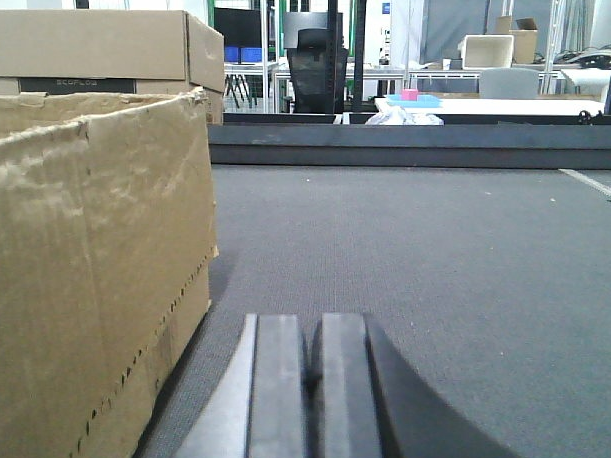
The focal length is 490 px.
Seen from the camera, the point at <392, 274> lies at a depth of fifty-four centimetres.
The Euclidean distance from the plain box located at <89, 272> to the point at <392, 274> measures thirty-seven centimetres.
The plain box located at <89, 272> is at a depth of twenty-two centimetres.
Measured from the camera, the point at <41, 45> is ninety-nine centimetres away.
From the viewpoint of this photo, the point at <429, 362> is thirty-nine centimetres away.
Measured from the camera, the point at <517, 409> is thirty-four centimetres away.
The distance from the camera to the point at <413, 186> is eighty-seven centimetres.
